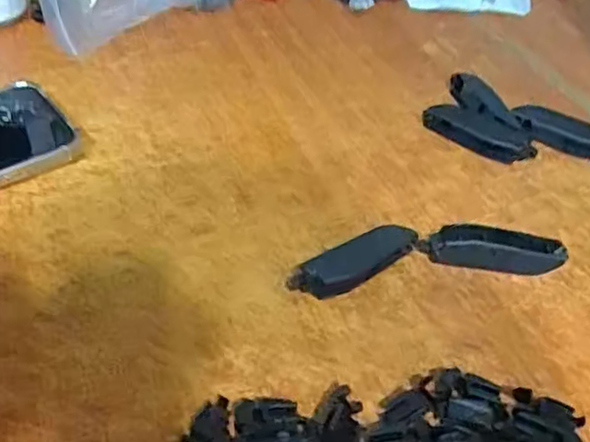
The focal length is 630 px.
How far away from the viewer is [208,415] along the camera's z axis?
0.26m

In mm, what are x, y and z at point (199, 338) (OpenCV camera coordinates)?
(-45, 55, 296)

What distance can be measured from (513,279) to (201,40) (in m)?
0.30

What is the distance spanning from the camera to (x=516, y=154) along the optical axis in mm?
427

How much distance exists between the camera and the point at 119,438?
0.848 feet

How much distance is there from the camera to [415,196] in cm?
38.9

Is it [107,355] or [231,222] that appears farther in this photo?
[231,222]

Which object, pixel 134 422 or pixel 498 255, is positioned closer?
pixel 134 422

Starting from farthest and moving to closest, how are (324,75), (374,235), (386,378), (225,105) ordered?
(324,75), (225,105), (374,235), (386,378)

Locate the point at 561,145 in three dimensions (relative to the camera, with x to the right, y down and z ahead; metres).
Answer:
(0.181, -0.051, 0.435)

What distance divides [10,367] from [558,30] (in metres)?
0.53

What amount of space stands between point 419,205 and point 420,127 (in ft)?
0.27

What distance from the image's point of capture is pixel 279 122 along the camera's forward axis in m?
0.43

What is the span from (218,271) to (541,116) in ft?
0.84

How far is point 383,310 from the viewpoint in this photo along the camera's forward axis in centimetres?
32.0

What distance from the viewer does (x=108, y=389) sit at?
0.28 meters

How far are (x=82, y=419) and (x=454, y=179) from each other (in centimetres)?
25.9

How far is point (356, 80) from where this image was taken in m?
0.48

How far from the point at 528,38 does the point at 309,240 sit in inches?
12.45

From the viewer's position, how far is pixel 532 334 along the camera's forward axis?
12.55 inches

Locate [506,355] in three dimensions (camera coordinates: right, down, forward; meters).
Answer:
(0.102, 0.065, 0.308)

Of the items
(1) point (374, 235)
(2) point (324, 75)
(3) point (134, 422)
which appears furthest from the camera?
(2) point (324, 75)

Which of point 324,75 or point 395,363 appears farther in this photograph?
point 324,75
